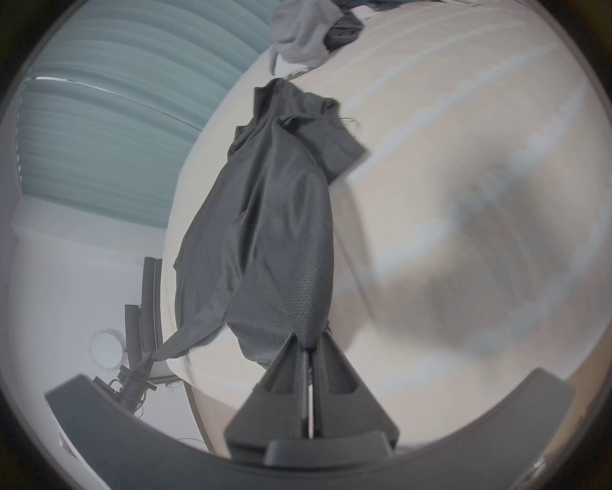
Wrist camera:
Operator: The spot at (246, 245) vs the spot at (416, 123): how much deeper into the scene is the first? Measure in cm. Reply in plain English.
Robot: The additional distance from the camera to the spot at (246, 245), beyond the spot at (416, 123), is 8.1 cm.
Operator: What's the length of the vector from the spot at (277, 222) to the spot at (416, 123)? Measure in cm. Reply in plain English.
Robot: The actual distance between the spot at (277, 222) and the spot at (416, 123) is close to 14.7 cm.
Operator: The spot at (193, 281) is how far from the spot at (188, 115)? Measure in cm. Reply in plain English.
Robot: From the spot at (188, 115) to the spot at (193, 281) it is 150.7 cm.
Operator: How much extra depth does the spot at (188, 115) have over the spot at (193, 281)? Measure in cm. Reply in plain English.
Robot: Subtracting the depth of the spot at (193, 281) from that of the spot at (188, 115) gives 65.4 cm.
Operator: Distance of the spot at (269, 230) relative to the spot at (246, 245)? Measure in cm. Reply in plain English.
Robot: Straight-line distance, the spot at (246, 245) to the spot at (269, 230): 4.1 cm.
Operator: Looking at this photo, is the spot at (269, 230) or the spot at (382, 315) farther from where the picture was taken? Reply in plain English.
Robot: Of the spot at (269, 230) and the spot at (382, 315), the one with the larger depth is the spot at (269, 230).
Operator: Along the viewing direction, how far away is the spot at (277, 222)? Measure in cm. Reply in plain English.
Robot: The spot at (277, 222) sits 15.0 cm from the camera.
